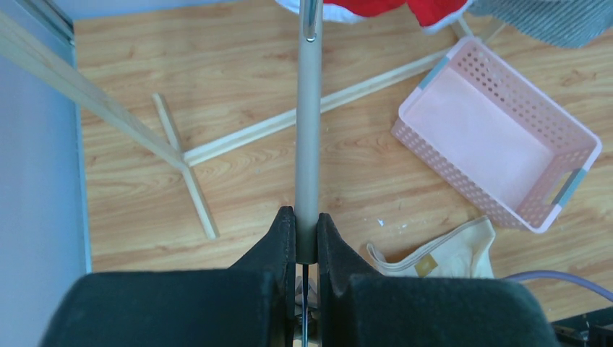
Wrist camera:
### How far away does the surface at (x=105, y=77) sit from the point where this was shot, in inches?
22.0 in

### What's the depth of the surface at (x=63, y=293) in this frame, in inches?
18.0 in

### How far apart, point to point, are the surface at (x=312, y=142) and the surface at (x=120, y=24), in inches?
25.2 in

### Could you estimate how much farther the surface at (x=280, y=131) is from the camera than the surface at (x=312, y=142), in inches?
17.1 in

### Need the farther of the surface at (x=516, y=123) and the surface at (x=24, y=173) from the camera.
the surface at (x=516, y=123)

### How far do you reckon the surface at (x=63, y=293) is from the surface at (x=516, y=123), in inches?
32.5 in

